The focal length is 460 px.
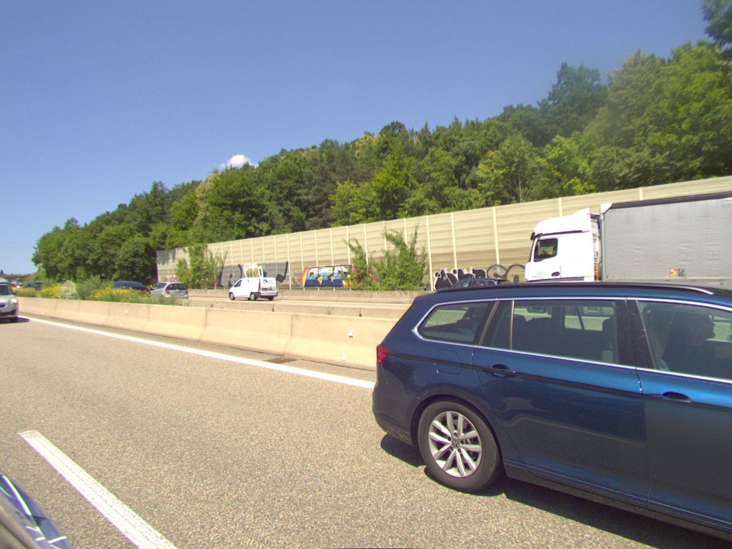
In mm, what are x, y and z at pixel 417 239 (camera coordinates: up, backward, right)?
(2372, -31698, 3655)

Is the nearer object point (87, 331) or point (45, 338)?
point (45, 338)

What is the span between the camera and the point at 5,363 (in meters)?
9.10

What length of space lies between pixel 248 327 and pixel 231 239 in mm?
44962

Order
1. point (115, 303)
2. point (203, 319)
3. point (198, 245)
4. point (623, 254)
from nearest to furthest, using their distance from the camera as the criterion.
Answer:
point (203, 319) < point (623, 254) < point (115, 303) < point (198, 245)

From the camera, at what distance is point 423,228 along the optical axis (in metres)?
31.4

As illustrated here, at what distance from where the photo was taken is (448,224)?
2999cm

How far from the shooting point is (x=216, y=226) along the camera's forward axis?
53798mm

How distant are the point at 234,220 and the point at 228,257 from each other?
669 centimetres

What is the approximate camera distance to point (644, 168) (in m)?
23.6

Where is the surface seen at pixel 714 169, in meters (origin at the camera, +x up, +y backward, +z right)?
(5.83, -25.42, 19.96)

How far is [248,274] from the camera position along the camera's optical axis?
47.1m

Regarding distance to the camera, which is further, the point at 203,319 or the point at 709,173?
the point at 709,173

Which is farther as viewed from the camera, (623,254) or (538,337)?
(623,254)

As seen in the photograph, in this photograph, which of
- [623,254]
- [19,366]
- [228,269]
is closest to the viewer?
[19,366]

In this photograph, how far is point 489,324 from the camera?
3225 millimetres

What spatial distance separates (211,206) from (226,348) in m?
48.8

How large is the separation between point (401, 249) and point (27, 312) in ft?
72.9

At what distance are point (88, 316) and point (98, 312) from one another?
1.19 metres

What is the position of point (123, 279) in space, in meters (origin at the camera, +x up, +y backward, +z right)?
(-0.82, -79.53, -41.34)

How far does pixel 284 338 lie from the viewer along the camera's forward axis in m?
9.19

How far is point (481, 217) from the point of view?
28349mm

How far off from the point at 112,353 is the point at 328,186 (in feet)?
191
